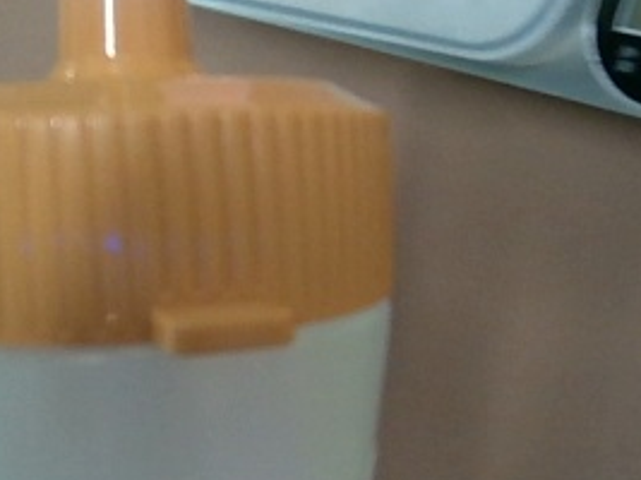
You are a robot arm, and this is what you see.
### What distance separates the point at 318,142 from the camera?
3.2 inches

### Taking the point at 8,445 as the closer one, how much farther is the point at 570,298?
7.2 inches

### How far is the point at 106,318 from where the picture was taken?
3.0 inches

